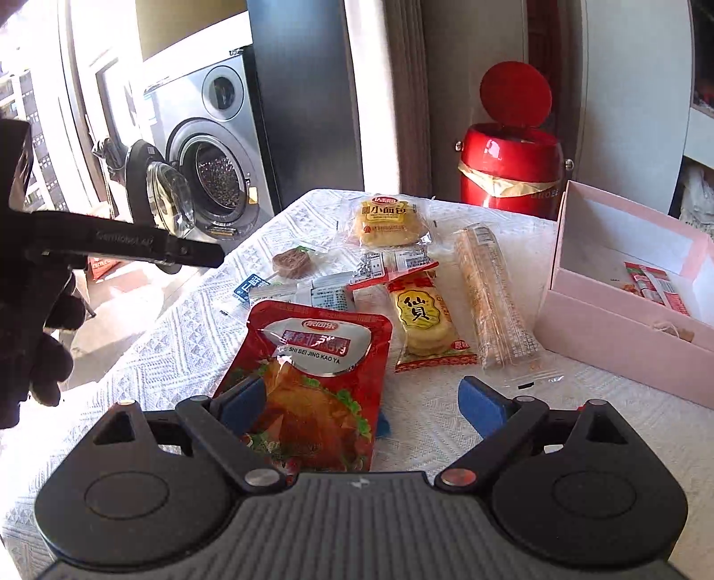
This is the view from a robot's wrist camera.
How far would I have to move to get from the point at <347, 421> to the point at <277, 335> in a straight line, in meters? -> About 0.073 m
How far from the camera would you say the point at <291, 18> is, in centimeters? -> About 60.5 cm
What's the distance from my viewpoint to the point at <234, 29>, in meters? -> About 0.697 m
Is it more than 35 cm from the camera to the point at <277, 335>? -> No
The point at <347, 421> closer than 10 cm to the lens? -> No
